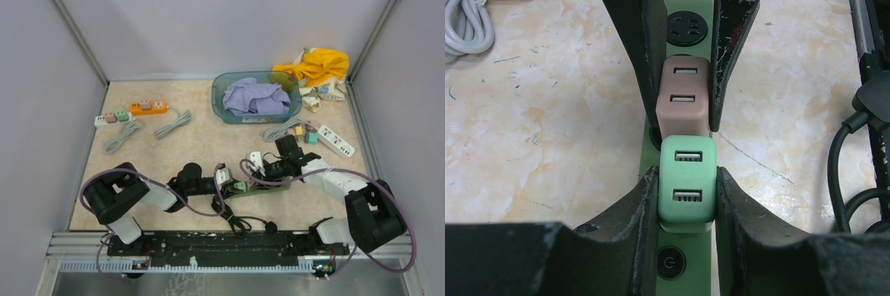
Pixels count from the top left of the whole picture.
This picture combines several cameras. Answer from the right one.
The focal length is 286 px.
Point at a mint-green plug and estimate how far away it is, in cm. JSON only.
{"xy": [687, 177], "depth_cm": 12.4}
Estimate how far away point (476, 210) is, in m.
0.20
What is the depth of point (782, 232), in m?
0.07
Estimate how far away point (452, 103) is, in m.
0.25
